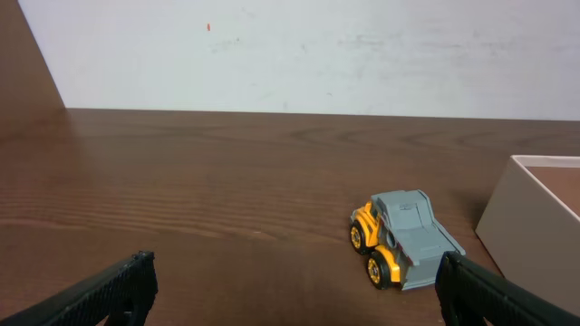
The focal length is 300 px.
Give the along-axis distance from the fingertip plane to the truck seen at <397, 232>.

12.8 cm

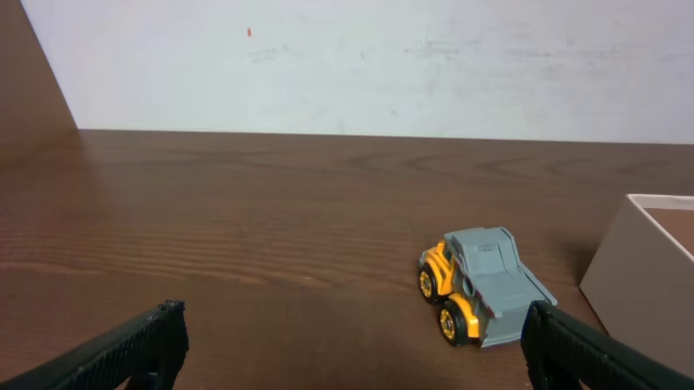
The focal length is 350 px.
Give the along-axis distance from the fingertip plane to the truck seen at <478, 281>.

12.5 cm

